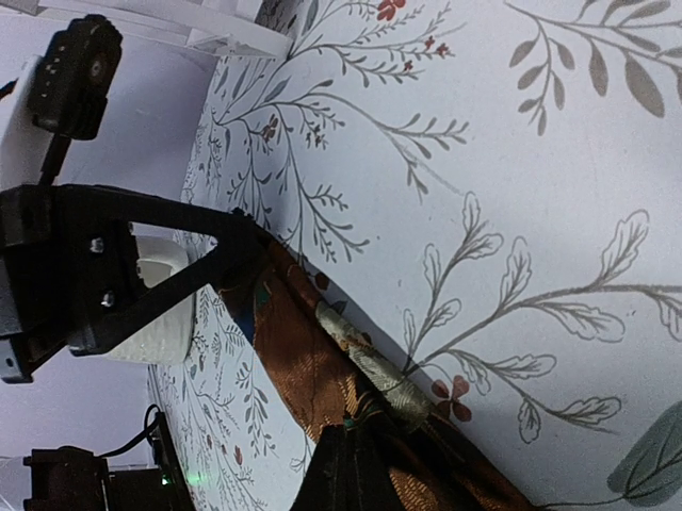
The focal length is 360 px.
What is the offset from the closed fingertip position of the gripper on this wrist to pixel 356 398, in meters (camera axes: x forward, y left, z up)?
(0.001, -0.002, 0.013)

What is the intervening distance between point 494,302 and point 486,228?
1.7cm

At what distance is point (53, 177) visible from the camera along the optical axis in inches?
4.84

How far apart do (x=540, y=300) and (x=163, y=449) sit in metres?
0.400

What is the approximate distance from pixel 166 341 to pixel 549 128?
26.5 centimetres

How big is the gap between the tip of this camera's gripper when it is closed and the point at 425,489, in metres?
0.029

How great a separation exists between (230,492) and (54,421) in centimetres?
45.1

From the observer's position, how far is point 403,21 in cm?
10.4

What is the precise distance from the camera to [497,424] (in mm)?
68

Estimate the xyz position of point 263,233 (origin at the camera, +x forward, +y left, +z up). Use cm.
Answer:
(15.3, 3.4, 0.8)

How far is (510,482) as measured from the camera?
62 mm

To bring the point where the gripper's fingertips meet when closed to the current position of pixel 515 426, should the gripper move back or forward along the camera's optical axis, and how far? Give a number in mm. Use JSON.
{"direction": "back", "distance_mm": 29}

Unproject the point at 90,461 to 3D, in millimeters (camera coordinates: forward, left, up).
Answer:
(246, 238, -197)

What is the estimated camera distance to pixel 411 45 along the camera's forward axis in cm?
10.0

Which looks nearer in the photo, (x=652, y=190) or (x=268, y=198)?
(x=652, y=190)

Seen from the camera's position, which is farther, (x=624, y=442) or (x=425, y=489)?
(x=425, y=489)

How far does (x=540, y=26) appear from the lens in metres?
0.065

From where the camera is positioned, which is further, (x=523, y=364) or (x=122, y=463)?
(x=122, y=463)

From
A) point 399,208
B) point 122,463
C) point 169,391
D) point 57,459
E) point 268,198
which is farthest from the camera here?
point 122,463

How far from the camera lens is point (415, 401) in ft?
0.273

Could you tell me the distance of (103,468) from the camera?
0.257 meters

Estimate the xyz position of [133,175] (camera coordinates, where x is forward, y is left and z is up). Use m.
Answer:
(0.349, 0.230, 0.086)

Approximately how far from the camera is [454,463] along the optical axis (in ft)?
0.235

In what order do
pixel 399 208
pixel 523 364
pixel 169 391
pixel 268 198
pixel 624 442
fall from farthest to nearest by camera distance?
pixel 169 391, pixel 268 198, pixel 399 208, pixel 523 364, pixel 624 442

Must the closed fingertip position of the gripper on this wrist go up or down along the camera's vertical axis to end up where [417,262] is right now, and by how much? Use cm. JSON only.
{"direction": "up", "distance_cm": 5.0}

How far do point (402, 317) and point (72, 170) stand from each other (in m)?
0.389

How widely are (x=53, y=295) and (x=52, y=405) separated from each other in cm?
49.1
